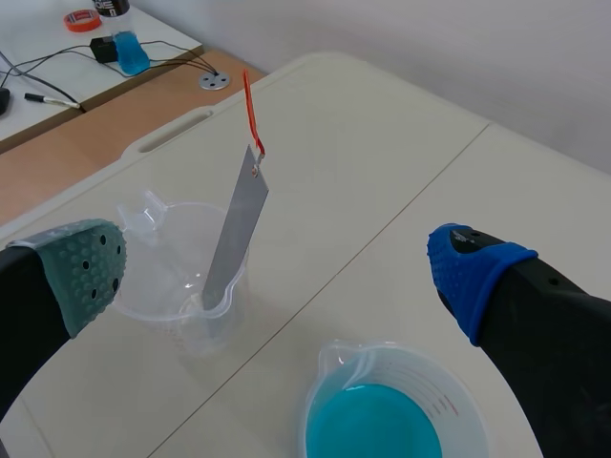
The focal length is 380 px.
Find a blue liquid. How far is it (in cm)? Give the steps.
Location: (369, 420)
Endpoints: (308, 421), (429, 421)
Span in pixels = 429 - 308 = 121 px
Real span ~ 7.5 cm
Distance = focal length * real span / span in pixels = 380 * 7.5 / 121 = 23.6 cm
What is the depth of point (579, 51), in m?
0.46
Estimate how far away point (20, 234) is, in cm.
34.3
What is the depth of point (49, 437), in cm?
25.6
